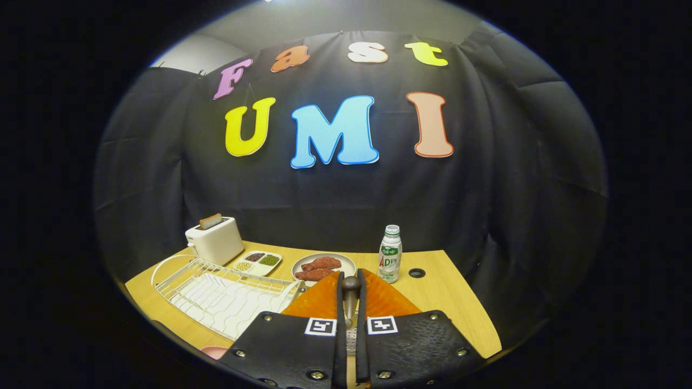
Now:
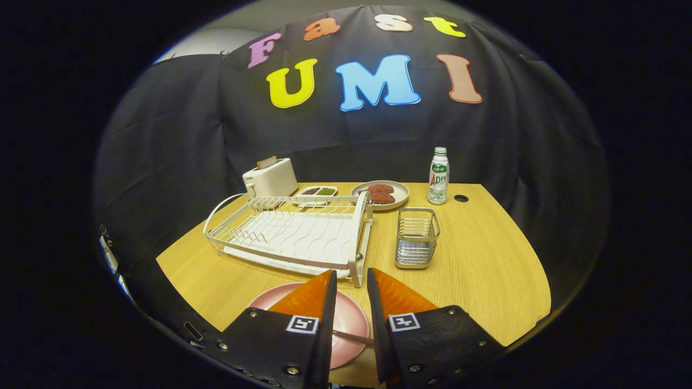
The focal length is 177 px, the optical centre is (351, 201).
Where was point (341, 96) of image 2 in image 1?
[293, 149]
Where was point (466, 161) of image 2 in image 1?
[427, 226]
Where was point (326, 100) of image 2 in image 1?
[279, 151]
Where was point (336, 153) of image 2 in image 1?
[283, 215]
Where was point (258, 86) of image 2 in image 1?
[216, 123]
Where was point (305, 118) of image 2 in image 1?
[255, 170]
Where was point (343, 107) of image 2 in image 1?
[293, 163]
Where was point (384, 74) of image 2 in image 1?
[342, 123]
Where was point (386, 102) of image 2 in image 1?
[340, 160]
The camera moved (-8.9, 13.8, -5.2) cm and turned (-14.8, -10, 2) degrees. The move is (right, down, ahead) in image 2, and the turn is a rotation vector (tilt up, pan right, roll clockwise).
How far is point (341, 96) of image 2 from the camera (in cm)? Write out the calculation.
Same point in image 1: (293, 149)
Lens distortion: too large to triangulate
Estimated depth ≈ 64.2 cm
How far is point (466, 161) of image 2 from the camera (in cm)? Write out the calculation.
Same point in image 1: (427, 226)
Lens distortion: too large to triangulate
Estimated depth ≈ 62.7 cm
